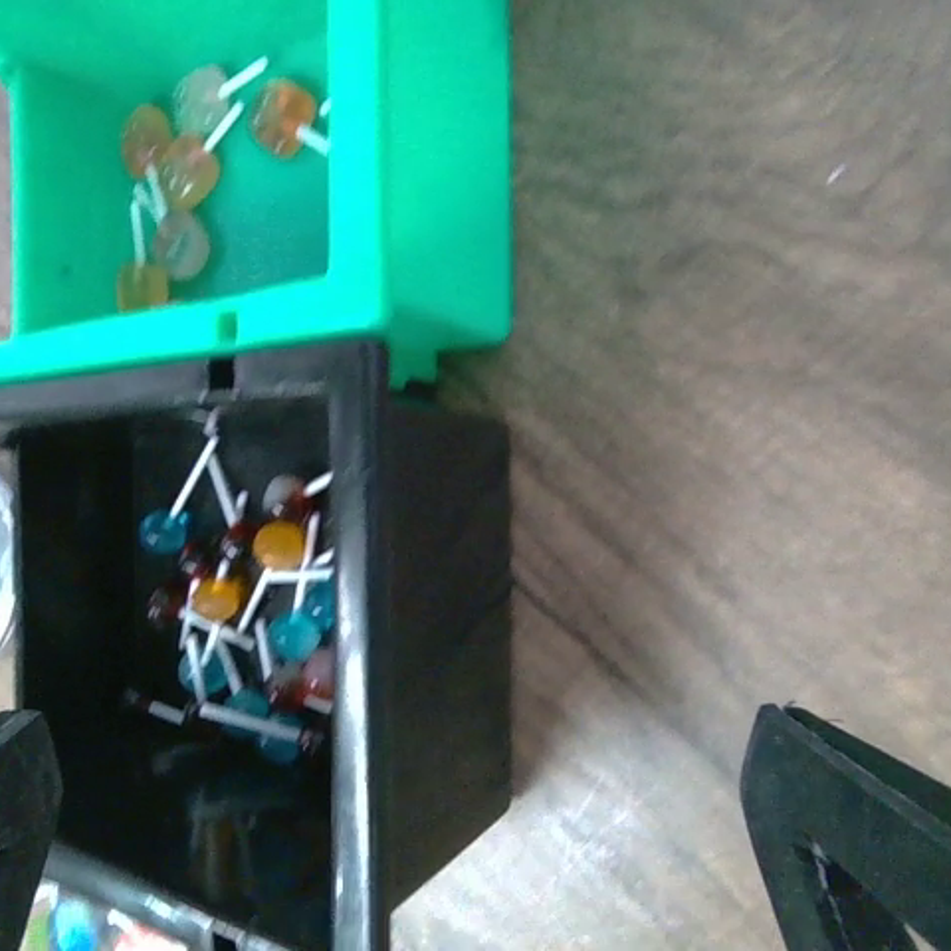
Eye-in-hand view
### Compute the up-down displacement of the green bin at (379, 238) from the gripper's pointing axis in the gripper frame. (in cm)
5.2 centimeters up

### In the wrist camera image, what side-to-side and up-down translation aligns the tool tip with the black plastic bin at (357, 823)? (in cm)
0.7 centimeters left and 3.7 centimeters down

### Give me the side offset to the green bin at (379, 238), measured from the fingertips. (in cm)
0.4 centimeters left

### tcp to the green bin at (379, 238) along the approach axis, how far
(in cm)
approx. 6.5 centimeters

